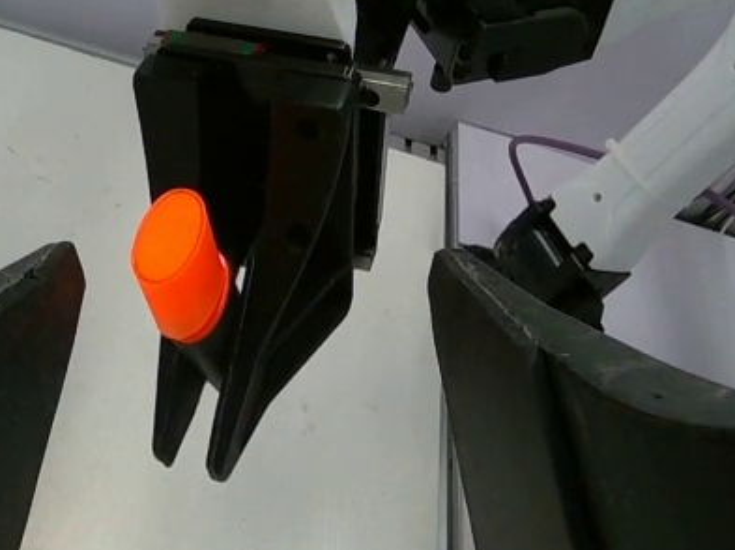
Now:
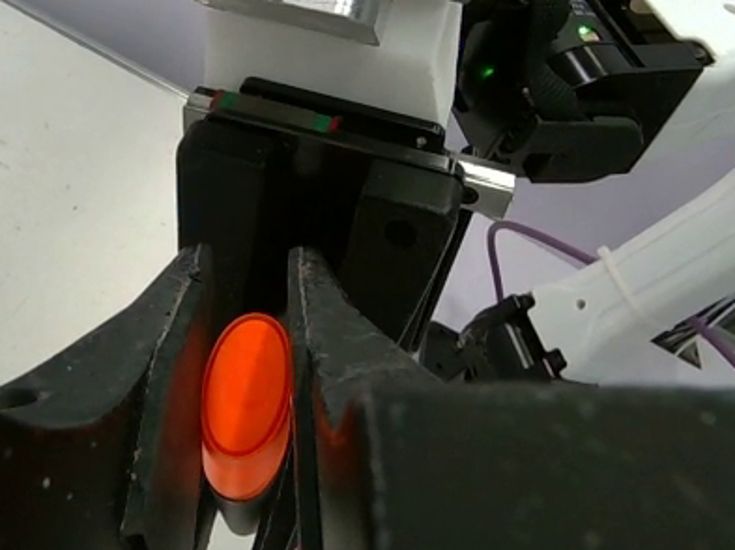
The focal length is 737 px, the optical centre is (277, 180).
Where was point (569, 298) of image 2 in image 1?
[586, 193]
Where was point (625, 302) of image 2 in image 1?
[638, 187]
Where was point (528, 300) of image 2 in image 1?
[549, 203]
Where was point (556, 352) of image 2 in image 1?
[582, 246]
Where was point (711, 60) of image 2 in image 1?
out of view
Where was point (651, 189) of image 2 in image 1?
[664, 77]
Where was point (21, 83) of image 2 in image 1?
[45, 102]
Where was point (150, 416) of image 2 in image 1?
on the gripper
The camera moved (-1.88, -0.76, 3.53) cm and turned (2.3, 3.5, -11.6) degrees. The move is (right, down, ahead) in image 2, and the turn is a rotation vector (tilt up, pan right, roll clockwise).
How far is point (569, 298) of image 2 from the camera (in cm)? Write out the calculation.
Same point in image 1: (586, 193)
Lens distortion: small
Without the rotation = (586, 193) rotated by (-2.3, -3.5, 11.6) degrees = (524, 278)
Shift in x = 524 - 569 = -45 px
Pixels from centre = 524 - 277 = 247 px
Depth = (focal length * move right - pixels from centre * move ahead) / shift = (737 * (-1.88) - 247 * 3.53) / (-45) = (-1385.56 - 871.91) / (-45) = -2257.47 / (-45) = 50.2 cm
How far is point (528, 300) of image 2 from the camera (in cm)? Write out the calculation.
Same point in image 1: (549, 203)
Lens distortion: small
Without the rotation = (549, 203) rotated by (-2.3, -3.5, 11.6) degrees = (487, 281)
Shift in x = 487 - 528 = -41 px
Pixels from centre = 487 - 277 = 210 px
Depth = (focal length * move right - pixels from centre * move ahead) / shift = (737 * (-1.88) - 210 * 3.53) / (-41) = (-1385.56 - 741.3) / (-41) = -2126.86 / (-41) = 51.9 cm
